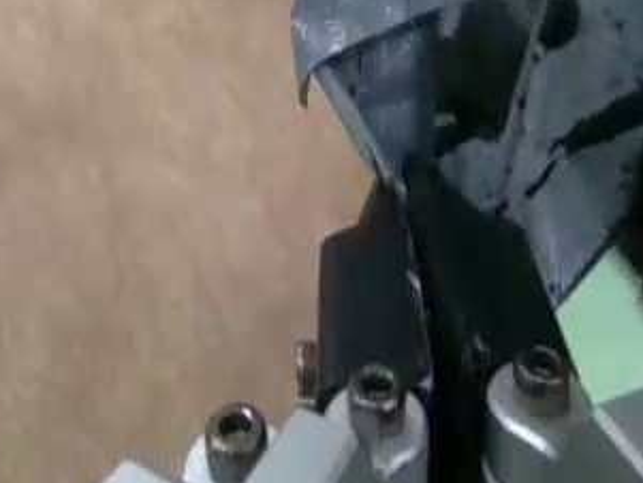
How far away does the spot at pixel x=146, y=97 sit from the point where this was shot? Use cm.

56.8 cm

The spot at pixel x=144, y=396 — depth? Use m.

0.445 m

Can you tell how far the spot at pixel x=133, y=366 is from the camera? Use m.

0.455 m

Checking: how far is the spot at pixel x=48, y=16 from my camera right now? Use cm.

60.2 cm

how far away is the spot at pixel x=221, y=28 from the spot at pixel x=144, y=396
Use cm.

27.2 cm

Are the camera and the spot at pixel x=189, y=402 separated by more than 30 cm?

yes

